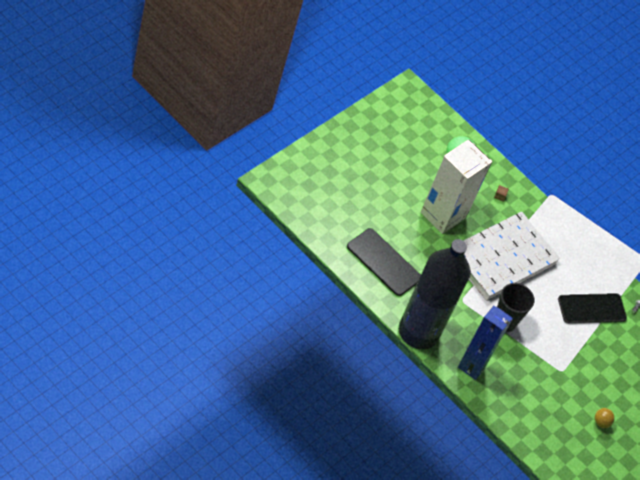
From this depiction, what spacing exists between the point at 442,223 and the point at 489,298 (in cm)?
18.9

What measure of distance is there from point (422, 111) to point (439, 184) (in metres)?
0.312

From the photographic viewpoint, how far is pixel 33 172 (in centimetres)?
462.4

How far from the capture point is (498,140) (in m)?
5.008

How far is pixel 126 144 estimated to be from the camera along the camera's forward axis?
4.737m

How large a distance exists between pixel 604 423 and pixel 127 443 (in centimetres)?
129.8

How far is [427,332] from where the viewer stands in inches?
135.73

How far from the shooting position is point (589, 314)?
362.4 centimetres

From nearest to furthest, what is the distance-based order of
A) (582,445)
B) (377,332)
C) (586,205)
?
(582,445) → (377,332) → (586,205)

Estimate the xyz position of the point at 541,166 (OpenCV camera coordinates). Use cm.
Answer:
(63.4, -21.0, 498.6)

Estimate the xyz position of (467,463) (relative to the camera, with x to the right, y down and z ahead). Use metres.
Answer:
(0.372, 0.563, 4.390)

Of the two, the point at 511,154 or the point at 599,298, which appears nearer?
the point at 599,298

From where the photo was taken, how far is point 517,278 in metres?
3.619

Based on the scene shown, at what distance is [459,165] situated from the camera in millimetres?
3526

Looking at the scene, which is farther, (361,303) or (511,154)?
(511,154)

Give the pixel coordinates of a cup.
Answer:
(516,303)

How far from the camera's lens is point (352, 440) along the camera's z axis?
436.1 centimetres

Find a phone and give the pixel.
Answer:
(384, 261)

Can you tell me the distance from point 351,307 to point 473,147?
3.650 feet
